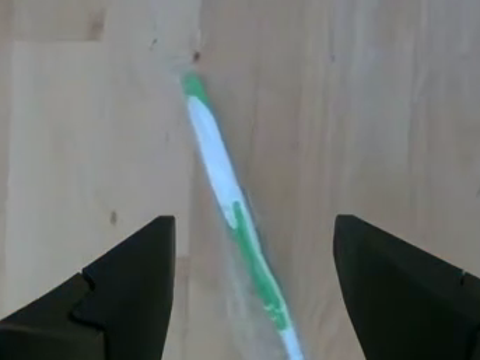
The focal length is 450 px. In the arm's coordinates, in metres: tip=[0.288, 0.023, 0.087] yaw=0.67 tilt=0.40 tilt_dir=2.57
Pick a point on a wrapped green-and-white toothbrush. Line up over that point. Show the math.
Wrapped green-and-white toothbrush: at (235, 210)
Going straight down, the gripper lands at: (262, 200)
Gap right in the picture ~ -0.012 m
Gap up in the picture ~ -0.004 m
Picture right, in the arm's axes = (cos(yaw), sin(yaw)) = (cos(0.67), sin(0.67)) = (0.784, 0.621)
Picture up, in the arm's axes = (-sin(yaw), cos(yaw)) = (-0.621, 0.784)
Move = gap right * picture right + gap up * picture up = -0.012 * (0.784, 0.621) + (-0.004) * (-0.621, 0.784) = (-0.007, -0.011) m
Target = tip + move = (0.288, 0.023) + (-0.007, -0.011) = (0.281, 0.012) m
Distance to move = sqrt((-0.007)**2 + (-0.011)**2) = 0.013 m
Lined up to begin with (within 0.02 m)? 0.013 < 0.02, so yes
